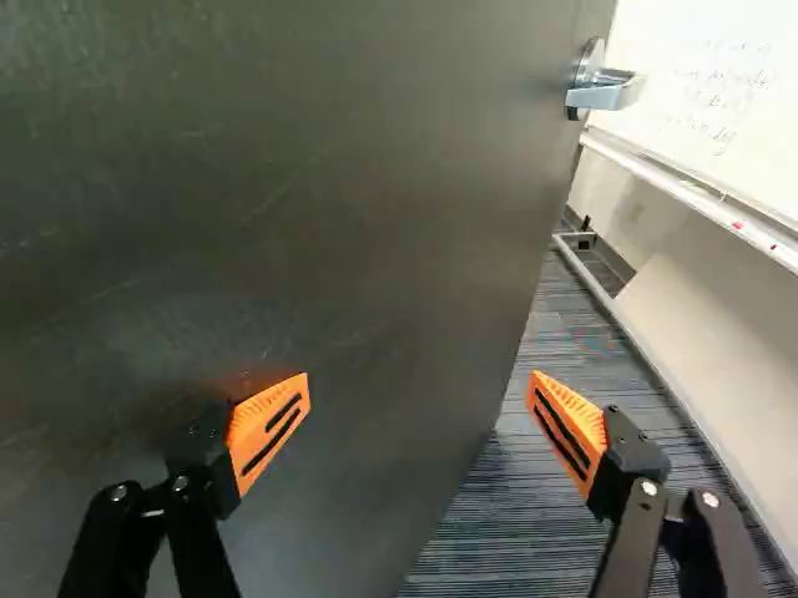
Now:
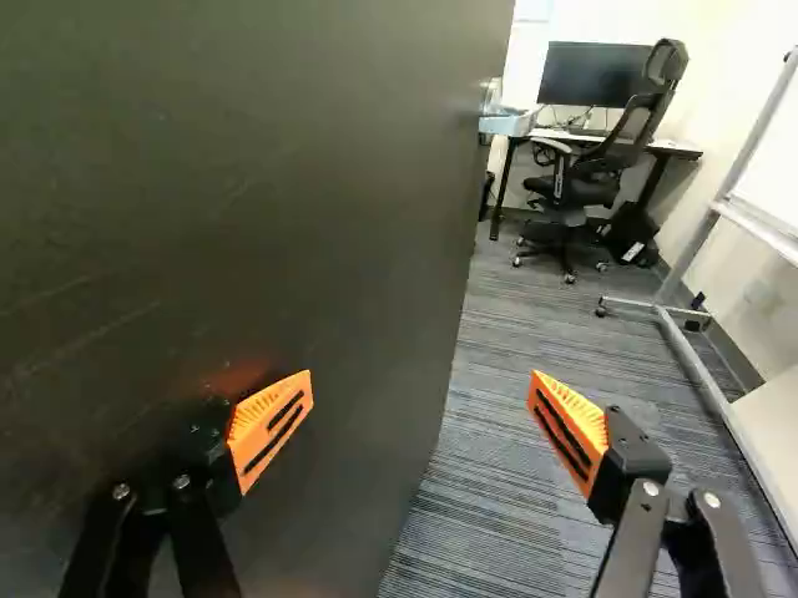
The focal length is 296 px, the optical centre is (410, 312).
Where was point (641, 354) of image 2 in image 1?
[548, 276]
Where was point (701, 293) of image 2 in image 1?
[587, 216]
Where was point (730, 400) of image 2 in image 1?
[613, 296]
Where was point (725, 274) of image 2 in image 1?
[600, 196]
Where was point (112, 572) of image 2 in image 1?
on the gripper
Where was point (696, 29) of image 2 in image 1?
out of view
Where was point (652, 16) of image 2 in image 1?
out of view
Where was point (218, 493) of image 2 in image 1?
on the gripper
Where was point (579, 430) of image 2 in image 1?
on the gripper
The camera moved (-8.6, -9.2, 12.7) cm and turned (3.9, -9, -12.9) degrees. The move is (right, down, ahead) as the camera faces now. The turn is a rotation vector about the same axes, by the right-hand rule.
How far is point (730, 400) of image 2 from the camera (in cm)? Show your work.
Match in image 1: (613, 296)
Lens distortion: too large to triangulate
Depth ~ 123.8 cm
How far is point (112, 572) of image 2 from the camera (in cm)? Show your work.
Match in image 1: it moves with the camera, so can't triangulate
Depth ~ 7.7 cm
